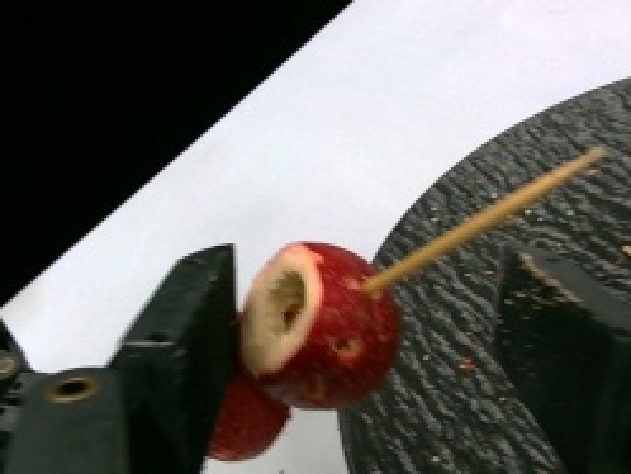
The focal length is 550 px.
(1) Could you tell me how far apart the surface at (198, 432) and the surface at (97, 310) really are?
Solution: 331mm
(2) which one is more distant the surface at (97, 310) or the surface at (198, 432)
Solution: the surface at (97, 310)
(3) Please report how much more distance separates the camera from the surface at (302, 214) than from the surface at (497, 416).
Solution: 161mm
